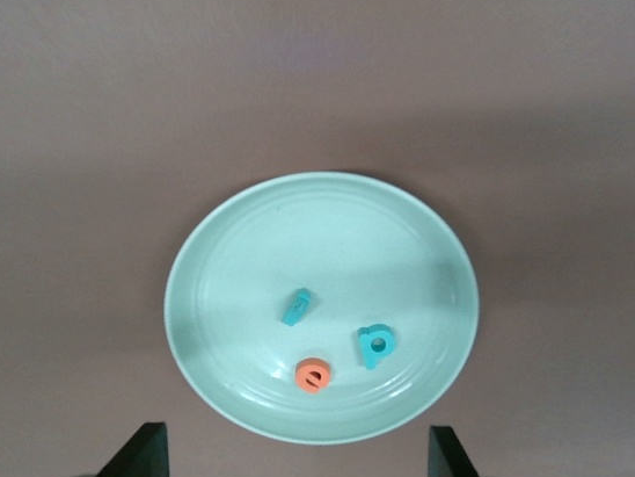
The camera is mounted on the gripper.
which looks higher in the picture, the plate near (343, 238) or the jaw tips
The plate near (343, 238) is higher in the picture.
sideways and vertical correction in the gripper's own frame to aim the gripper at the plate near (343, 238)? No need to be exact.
Move 0.02 m right and 0.07 m up.
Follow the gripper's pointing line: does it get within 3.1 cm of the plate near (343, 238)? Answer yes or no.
no
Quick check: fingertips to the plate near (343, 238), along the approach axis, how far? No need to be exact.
That'd be 0.13 m.
